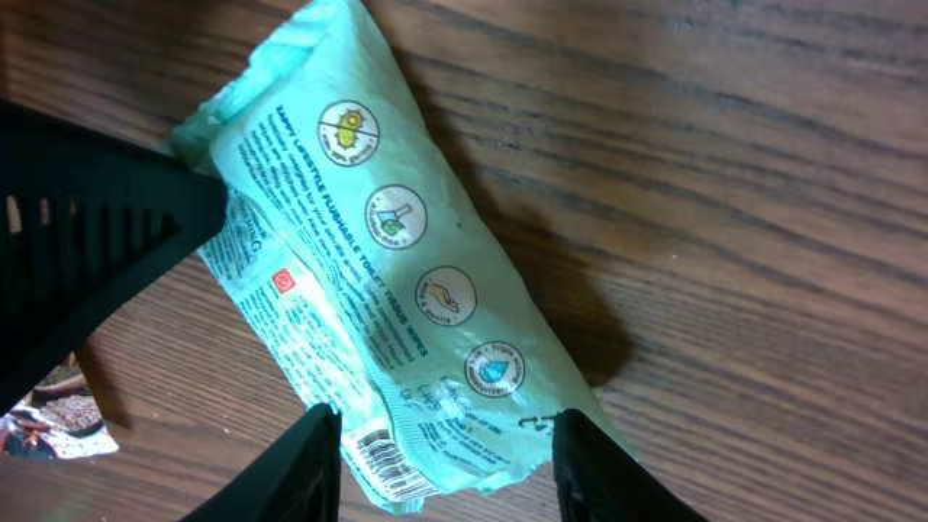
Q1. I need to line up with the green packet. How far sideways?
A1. 2 cm to the left.

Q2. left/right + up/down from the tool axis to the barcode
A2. 2 cm to the left, 3 cm down.

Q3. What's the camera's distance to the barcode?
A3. ~12 cm.

